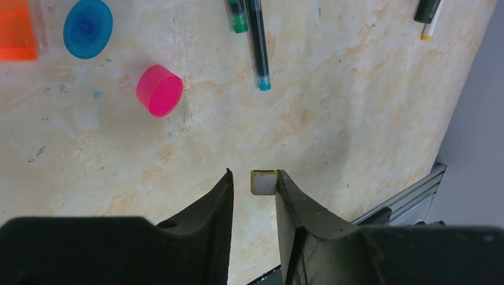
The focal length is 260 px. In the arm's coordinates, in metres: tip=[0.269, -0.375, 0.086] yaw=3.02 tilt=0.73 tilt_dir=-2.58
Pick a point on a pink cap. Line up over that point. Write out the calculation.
Pink cap: at (160, 87)
Going straight down, the gripper lands at: (205, 136)
Offset right in the picture ≈ -0.037 m
Offset up in the picture ≈ 0.049 m
Picture right, in the arm's axes = (cos(yaw), sin(yaw)) = (cos(3.02), sin(3.02)) = (-0.993, 0.121)
Picture up, in the arm's axes = (-sin(yaw), cos(yaw)) = (-0.121, -0.993)
Move = offset right * picture right + offset up * picture up = -0.037 * (-0.993, 0.121) + 0.049 * (-0.121, -0.993) = (0.031, -0.053) m
Target = tip + move = (0.269, -0.375) + (0.031, -0.053) = (0.300, -0.428) m
Length of the move = sqrt(0.031^2 + (-0.053)^2) = 0.061 m
Lined up already (within 0.02 m)? 0.061 >= 0.02, so no
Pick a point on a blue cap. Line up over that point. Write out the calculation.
Blue cap: at (88, 23)
Going straight down, the gripper lands at: (205, 136)
Offset right in the picture ≈ -0.063 m
Offset up in the picture ≈ 0.081 m
Picture right, in the arm's axes = (cos(yaw), sin(yaw)) = (cos(3.02), sin(3.02)) = (-0.993, 0.121)
Picture up, in the arm's axes = (-sin(yaw), cos(yaw)) = (-0.121, -0.993)
Move = offset right * picture right + offset up * picture up = -0.063 * (-0.993, 0.121) + 0.081 * (-0.121, -0.993) = (0.053, -0.088) m
Target = tip + move = (0.269, -0.375) + (0.053, -0.088) = (0.322, -0.463) m
Length of the move = sqrt(0.053^2 + (-0.088)^2) = 0.103 m
Lined up already (within 0.02 m)? 0.103 >= 0.02, so no
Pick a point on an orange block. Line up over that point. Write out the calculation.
Orange block: at (18, 44)
Going straight down, the gripper lands at: (205, 136)
Offset right in the picture ≈ -0.091 m
Offset up in the picture ≈ 0.072 m
Picture right, in the arm's axes = (cos(yaw), sin(yaw)) = (cos(3.02), sin(3.02)) = (-0.993, 0.121)
Picture up, in the arm's axes = (-sin(yaw), cos(yaw)) = (-0.121, -0.993)
Move = offset right * picture right + offset up * picture up = -0.091 * (-0.993, 0.121) + 0.072 * (-0.121, -0.993) = (0.082, -0.083) m
Target = tip + move = (0.269, -0.375) + (0.082, -0.083) = (0.351, -0.458) m
Length of the move = sqrt(0.082^2 + (-0.083)^2) = 0.117 m
Lined up already (within 0.02 m)? 0.117 >= 0.02, so no
